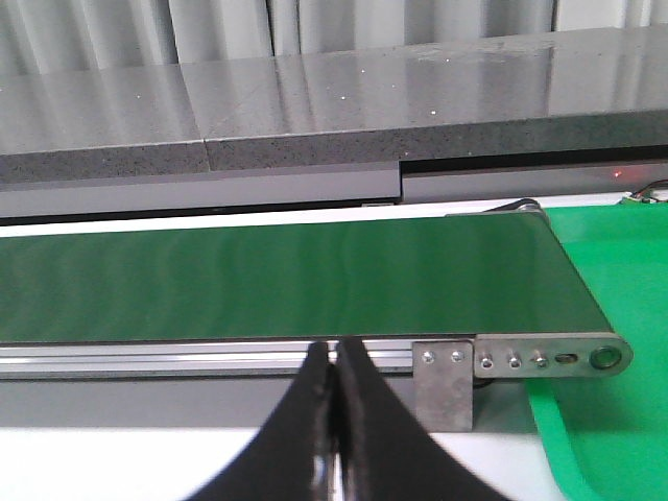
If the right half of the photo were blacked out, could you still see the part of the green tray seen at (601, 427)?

No.

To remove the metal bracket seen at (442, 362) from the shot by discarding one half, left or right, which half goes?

Right.

